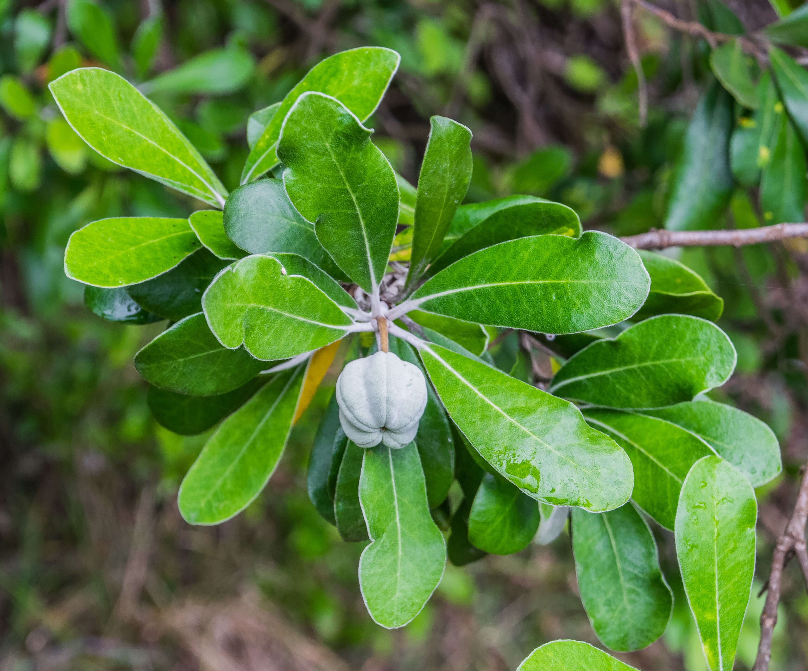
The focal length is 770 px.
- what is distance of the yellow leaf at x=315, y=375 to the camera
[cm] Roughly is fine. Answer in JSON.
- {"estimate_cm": 21}
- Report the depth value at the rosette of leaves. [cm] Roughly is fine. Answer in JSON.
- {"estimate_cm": 18}
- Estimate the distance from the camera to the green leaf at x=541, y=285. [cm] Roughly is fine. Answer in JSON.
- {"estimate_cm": 16}
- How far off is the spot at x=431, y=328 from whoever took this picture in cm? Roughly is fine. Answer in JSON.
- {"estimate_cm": 20}
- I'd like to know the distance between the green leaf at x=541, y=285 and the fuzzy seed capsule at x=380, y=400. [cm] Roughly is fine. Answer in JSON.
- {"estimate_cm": 4}
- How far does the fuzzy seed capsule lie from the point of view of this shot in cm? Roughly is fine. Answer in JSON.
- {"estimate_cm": 17}
